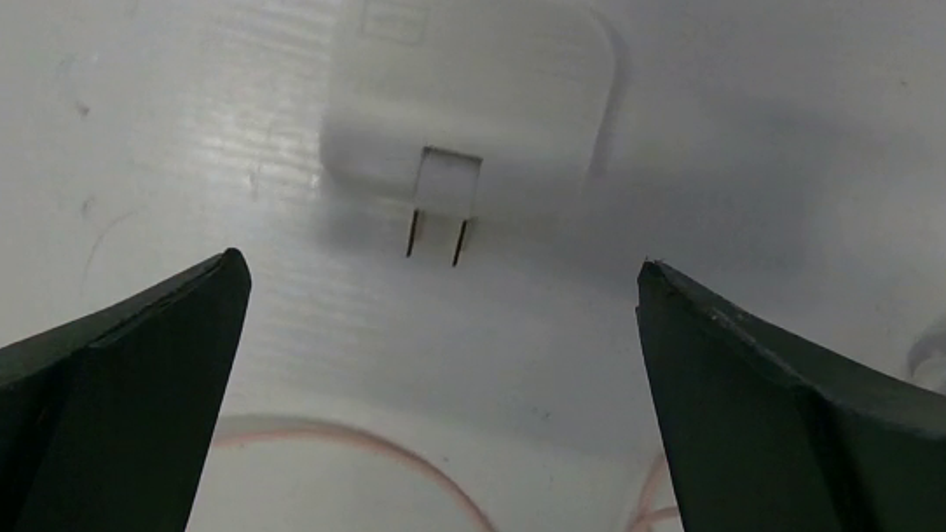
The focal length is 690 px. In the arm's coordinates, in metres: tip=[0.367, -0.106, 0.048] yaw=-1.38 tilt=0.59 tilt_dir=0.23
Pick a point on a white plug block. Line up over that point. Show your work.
White plug block: at (472, 88)
Going straight down, the gripper lands at: (450, 217)
Offset right in the picture: about 0.006 m
Offset up in the picture: about 0.038 m
Picture right, in the arm's axes = (cos(yaw), sin(yaw)) = (cos(-1.38), sin(-1.38)) = (0.190, -0.982)
Picture up, in the arm's axes = (-sin(yaw), cos(yaw)) = (0.982, 0.190)
Move = offset right * picture right + offset up * picture up = 0.006 * (0.190, -0.982) + 0.038 * (0.982, 0.190) = (0.038, 0.001) m
Goal = tip + move = (0.367, -0.106) + (0.038, 0.001) = (0.405, -0.105) m
Length of the move = sqrt(0.038^2 + 0.001^2) = 0.038 m
Lined up already (within 0.02 m)? 0.038 >= 0.02, so no
